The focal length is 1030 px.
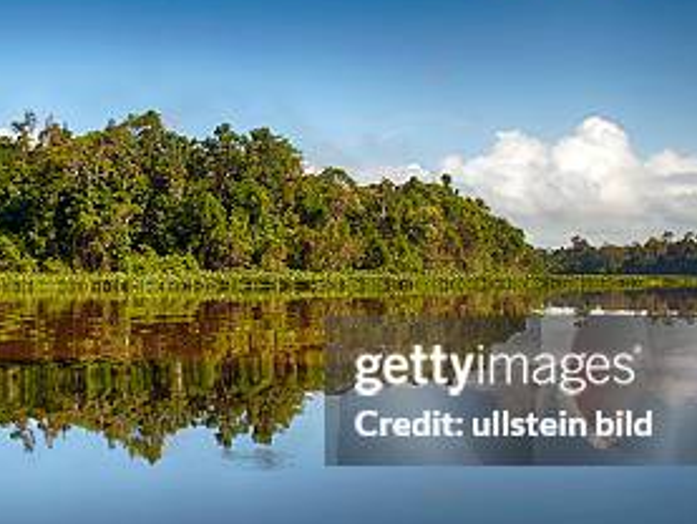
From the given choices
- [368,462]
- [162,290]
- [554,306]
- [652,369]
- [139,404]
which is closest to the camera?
[368,462]

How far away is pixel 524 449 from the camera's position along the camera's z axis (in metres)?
11.9

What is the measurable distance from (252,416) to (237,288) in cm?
5420

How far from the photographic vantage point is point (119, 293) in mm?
58295

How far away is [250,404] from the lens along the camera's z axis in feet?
48.4

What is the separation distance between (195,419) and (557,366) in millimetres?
9937

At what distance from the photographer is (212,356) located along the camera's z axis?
2102 centimetres

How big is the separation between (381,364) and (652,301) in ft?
124

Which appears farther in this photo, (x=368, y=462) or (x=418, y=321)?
(x=418, y=321)

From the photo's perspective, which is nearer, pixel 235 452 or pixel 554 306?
pixel 235 452

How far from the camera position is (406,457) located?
37.0 ft

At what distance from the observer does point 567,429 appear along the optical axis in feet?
44.0

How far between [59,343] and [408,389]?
32.0 ft

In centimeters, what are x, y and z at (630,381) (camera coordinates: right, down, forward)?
(463, 200, 1810)

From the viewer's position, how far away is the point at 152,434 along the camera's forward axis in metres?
12.2

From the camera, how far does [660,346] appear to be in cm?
2547

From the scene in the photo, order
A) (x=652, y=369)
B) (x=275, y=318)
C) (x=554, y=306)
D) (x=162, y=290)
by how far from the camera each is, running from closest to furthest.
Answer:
1. (x=652, y=369)
2. (x=275, y=318)
3. (x=554, y=306)
4. (x=162, y=290)

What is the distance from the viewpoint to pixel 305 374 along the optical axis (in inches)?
724

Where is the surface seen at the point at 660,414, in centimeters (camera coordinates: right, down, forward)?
(412, 205, 1460)

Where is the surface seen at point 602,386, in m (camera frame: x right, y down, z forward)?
(4.21, 2.10, 18.19)

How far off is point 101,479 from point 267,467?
1760 millimetres

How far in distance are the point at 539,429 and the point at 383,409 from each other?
8.51ft

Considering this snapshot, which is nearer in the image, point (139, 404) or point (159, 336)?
point (139, 404)
